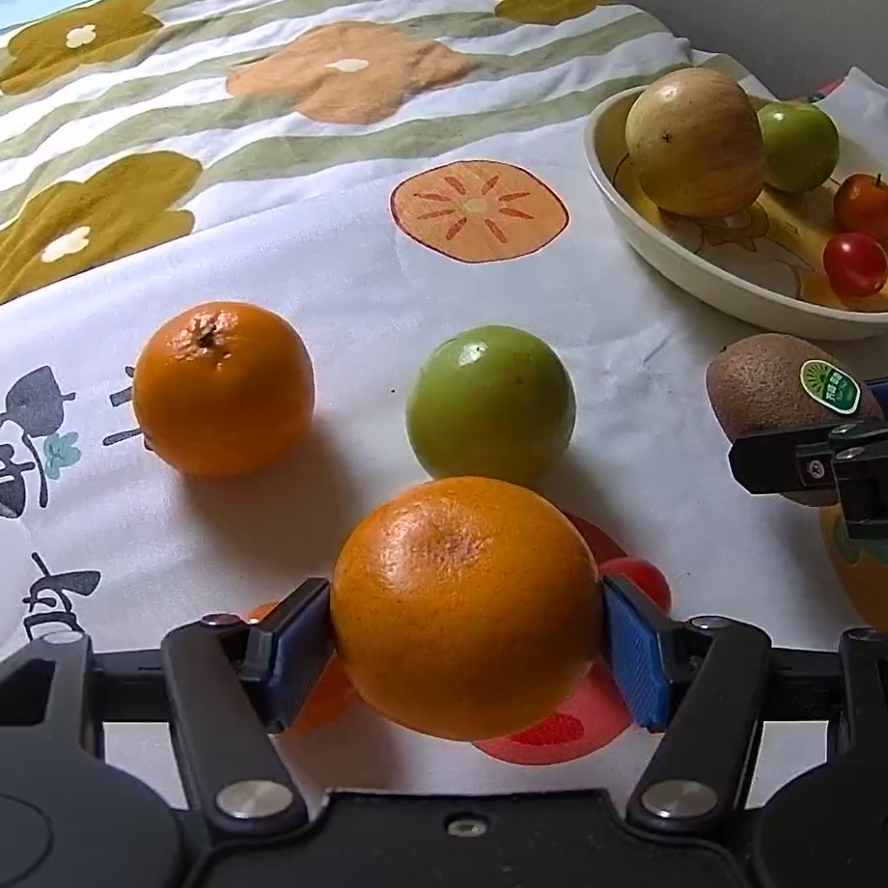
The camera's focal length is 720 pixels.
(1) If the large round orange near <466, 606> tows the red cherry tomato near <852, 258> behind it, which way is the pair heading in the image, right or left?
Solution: left
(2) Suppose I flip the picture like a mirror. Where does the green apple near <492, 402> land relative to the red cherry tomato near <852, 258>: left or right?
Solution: right
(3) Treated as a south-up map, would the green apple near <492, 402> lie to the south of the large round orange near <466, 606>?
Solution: yes
